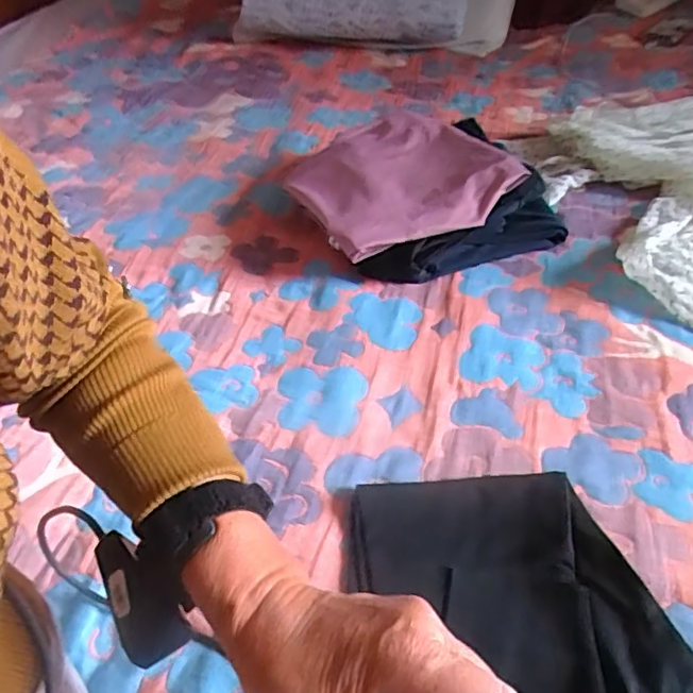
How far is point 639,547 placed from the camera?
0.450m

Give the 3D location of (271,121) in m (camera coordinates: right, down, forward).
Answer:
(-0.144, -0.432, 1.139)

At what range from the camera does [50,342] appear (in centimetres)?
27.1

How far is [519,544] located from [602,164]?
599 mm

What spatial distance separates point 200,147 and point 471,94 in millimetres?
506

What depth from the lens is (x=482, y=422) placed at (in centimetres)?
56.3

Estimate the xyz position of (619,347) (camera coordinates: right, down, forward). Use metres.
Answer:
(0.286, 0.001, 0.622)

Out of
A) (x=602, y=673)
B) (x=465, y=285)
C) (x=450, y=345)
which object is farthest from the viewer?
(x=465, y=285)

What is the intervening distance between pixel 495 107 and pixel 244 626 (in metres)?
1.007

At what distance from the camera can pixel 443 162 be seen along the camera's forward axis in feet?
2.591

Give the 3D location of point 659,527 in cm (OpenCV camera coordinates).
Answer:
(24.4, 14.1, 46.2)

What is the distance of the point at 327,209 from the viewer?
725mm

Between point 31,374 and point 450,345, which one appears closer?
point 31,374

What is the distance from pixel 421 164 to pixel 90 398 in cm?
59.3

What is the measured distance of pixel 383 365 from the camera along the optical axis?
630 millimetres

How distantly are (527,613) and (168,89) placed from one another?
124.4 centimetres

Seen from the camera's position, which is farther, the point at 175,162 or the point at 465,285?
the point at 175,162

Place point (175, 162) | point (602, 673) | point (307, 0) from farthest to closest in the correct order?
point (307, 0) > point (175, 162) > point (602, 673)

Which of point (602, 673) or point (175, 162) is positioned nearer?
point (602, 673)

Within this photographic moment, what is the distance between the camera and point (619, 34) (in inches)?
49.18

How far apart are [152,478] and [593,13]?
1.347m

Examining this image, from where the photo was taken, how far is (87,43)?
4.756 feet

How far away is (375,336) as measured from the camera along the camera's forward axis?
0.658 m
